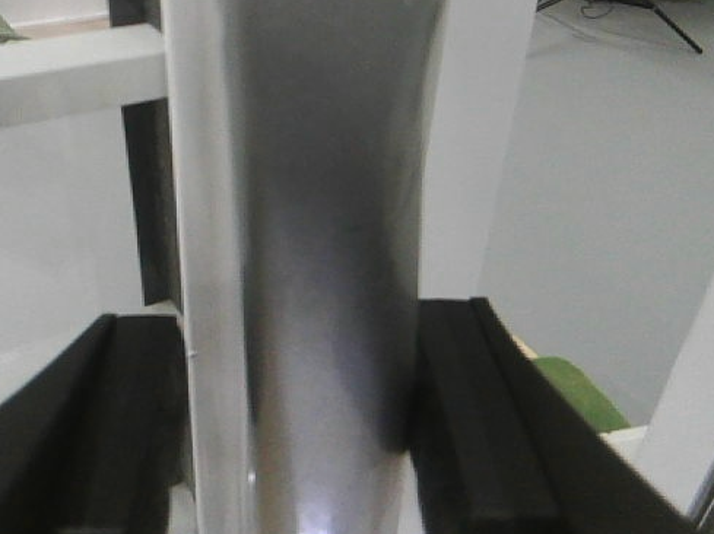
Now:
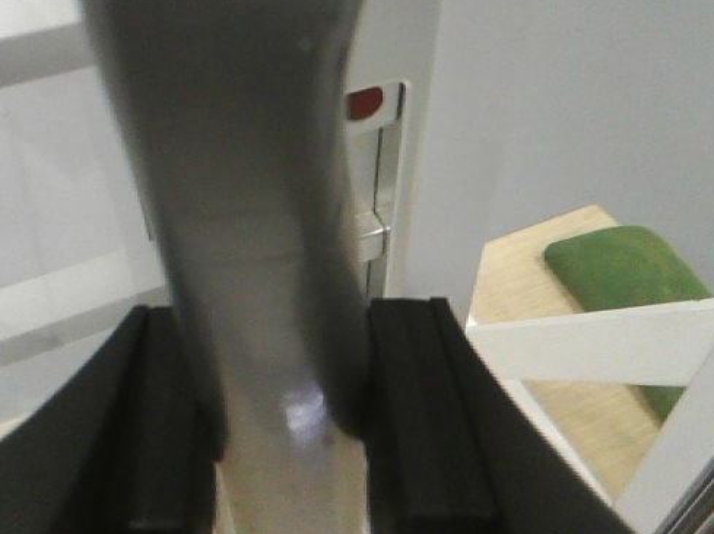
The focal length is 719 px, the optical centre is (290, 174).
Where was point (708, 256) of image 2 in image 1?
[625, 386]
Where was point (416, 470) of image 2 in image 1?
on the gripper
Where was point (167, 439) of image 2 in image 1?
on the gripper
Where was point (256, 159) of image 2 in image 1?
moved
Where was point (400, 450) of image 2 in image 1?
on the gripper
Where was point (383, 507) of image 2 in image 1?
on the gripper
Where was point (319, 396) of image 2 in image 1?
moved
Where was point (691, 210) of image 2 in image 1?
[605, 340]
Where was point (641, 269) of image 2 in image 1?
hidden
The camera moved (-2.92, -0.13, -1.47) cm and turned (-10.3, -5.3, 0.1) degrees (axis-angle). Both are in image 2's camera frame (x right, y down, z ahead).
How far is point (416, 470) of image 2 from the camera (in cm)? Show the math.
In image 1: it moves with the camera, so can't triangulate
Estimated depth ~ 7.7 cm
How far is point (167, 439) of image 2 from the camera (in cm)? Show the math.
In image 1: it moves with the camera, so can't triangulate
Estimated depth ~ 8.6 cm
